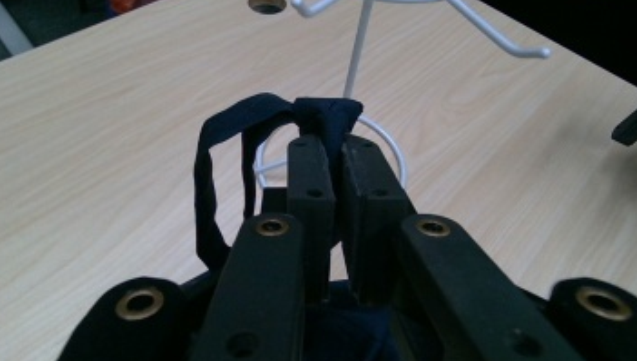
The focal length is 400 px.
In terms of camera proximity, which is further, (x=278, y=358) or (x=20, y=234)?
(x=20, y=234)

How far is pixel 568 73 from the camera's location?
1.615 feet

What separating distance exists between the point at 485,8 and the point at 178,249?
1.706 feet

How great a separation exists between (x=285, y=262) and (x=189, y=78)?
382mm

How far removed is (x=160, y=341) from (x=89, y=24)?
5.023 ft

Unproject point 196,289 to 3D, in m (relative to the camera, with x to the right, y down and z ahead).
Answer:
(-0.022, 0.020, 0.071)

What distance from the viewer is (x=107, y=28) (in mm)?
433

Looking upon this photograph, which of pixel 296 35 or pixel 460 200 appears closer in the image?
pixel 460 200

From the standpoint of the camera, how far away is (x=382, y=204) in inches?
3.25

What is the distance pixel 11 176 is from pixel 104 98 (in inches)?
4.23

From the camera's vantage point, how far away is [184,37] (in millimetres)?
440

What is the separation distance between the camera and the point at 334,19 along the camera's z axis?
493mm

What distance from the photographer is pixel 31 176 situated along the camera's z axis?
1.047ft

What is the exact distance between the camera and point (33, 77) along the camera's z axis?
379 millimetres

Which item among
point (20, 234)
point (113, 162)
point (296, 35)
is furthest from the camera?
point (296, 35)

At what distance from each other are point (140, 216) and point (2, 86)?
0.212m

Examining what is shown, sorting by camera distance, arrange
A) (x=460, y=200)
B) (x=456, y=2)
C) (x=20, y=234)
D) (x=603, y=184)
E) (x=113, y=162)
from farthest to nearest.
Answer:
1. (x=603, y=184)
2. (x=460, y=200)
3. (x=113, y=162)
4. (x=20, y=234)
5. (x=456, y=2)

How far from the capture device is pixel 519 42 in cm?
51.8

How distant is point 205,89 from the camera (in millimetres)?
399

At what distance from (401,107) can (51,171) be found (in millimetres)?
337

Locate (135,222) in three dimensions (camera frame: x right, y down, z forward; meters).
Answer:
(-0.147, 0.033, 0.310)

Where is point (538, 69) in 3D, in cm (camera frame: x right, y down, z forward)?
(27.0, -13.7, 48.9)

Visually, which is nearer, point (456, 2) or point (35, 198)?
point (456, 2)
